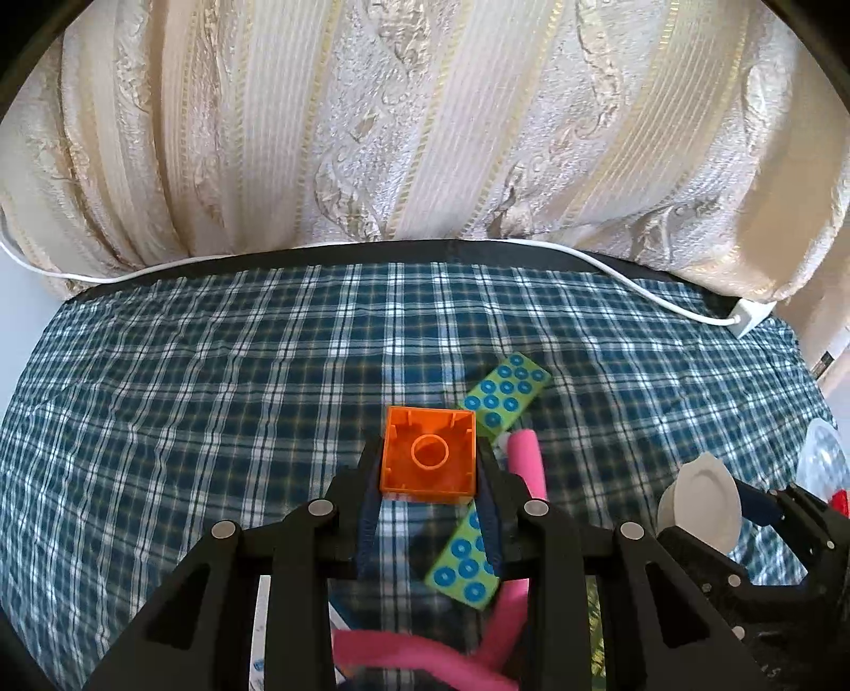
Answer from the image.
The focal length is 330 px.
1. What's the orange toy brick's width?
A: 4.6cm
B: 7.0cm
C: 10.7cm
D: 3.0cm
D
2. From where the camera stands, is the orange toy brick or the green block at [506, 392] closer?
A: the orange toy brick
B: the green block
A
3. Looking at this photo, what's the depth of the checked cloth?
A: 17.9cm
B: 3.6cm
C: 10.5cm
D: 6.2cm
A
